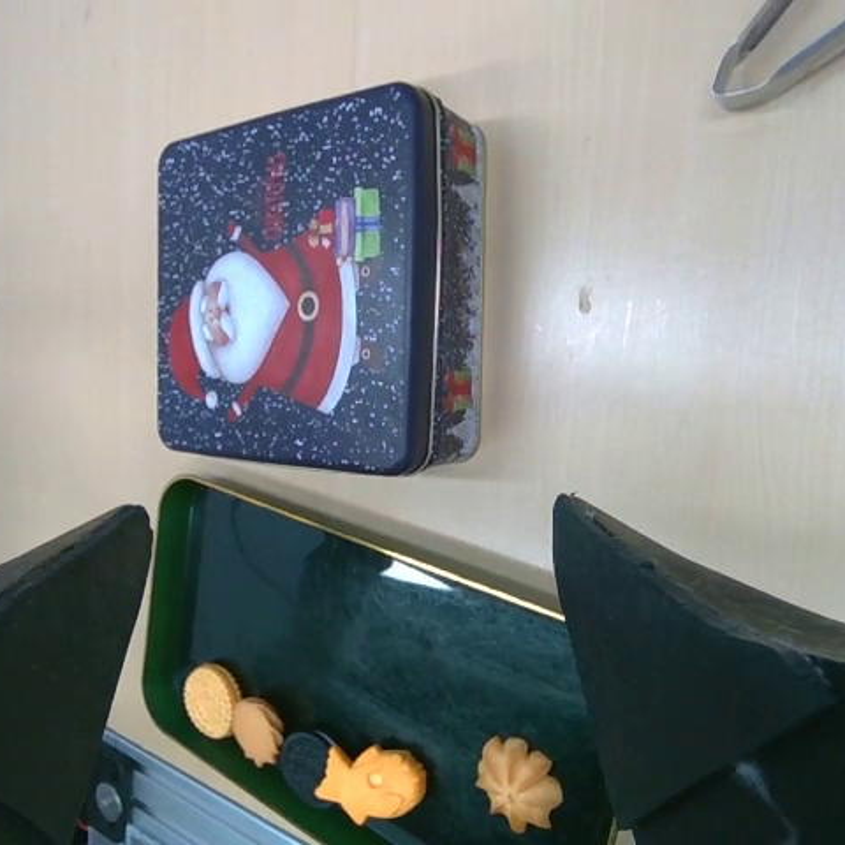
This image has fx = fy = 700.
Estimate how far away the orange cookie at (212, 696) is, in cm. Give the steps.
True span: about 5.0 cm
Edge pixels: (212, 664), (212, 738)
Apparent span = 738 - 664 = 74 px
Depth = focal length * true span / apparent span = 700 * 5.0 / 74 = 47.3 cm
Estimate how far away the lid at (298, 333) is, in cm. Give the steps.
True span: about 16.4 cm
Edge pixels: (298, 110), (298, 463)
Apparent span = 463 - 110 = 353 px
Depth = focal length * true span / apparent span = 700 * 16.4 / 353 = 32.5 cm
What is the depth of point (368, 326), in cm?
30.3
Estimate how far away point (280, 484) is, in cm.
42.2
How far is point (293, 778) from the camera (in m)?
0.407
